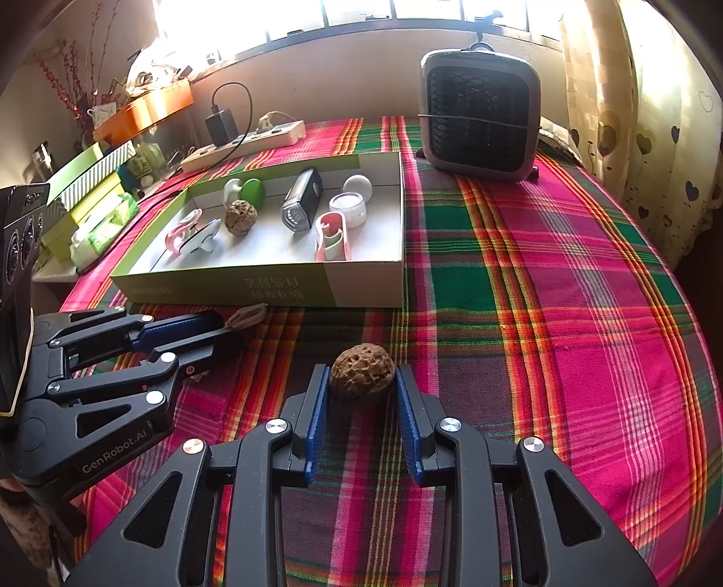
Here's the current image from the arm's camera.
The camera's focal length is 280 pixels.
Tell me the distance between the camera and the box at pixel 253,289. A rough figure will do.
The camera is 15 cm from the box at pixel 253,289.

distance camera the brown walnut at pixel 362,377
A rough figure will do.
The camera is 11 cm from the brown walnut at pixel 362,377.

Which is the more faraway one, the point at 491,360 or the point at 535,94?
That's the point at 535,94.

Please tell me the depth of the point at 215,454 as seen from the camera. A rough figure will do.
The depth is 7 cm.

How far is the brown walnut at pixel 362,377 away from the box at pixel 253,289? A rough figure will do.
Estimated: 9 cm.

